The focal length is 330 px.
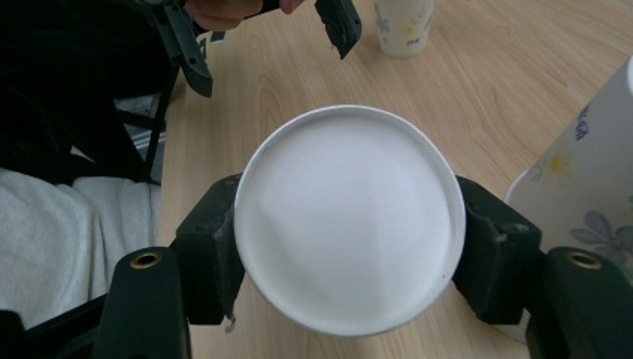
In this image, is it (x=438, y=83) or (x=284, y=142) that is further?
(x=438, y=83)

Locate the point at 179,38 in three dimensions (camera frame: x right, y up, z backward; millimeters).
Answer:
(-65, 67, -155)

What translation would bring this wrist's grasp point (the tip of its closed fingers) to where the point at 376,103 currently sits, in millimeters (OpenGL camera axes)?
(55, 85, -226)

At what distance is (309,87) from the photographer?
1.227ft

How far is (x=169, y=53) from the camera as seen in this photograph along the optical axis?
156mm

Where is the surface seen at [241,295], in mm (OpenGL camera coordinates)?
(-59, -91, -255)

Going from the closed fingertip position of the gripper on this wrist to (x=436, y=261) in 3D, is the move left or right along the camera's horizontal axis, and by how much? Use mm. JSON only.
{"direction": "right", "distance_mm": 20}

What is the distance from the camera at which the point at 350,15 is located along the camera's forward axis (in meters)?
0.189

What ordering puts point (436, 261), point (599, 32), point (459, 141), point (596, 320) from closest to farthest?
point (596, 320) → point (436, 261) → point (459, 141) → point (599, 32)

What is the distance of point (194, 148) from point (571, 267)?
1.146 feet

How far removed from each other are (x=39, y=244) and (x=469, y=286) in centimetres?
33.1

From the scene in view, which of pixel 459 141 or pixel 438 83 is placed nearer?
pixel 459 141

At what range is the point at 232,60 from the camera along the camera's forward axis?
0.435m

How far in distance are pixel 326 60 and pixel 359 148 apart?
1.122 feet

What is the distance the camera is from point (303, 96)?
1.205 ft

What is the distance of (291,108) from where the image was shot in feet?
1.183

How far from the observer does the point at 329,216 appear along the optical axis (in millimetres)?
80

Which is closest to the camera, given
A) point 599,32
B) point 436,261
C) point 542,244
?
point 436,261

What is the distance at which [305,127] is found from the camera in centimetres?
8.2

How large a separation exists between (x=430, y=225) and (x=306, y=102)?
0.301 meters

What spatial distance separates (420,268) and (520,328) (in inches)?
6.21

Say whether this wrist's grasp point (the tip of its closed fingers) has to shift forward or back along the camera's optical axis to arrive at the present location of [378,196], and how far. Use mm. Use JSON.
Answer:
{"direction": "back", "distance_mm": 32}

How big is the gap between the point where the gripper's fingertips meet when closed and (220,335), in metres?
0.187

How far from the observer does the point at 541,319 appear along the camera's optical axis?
66 mm

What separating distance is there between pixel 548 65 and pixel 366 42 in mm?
195

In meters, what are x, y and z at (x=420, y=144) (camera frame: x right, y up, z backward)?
(0.026, 0.009, -0.080)
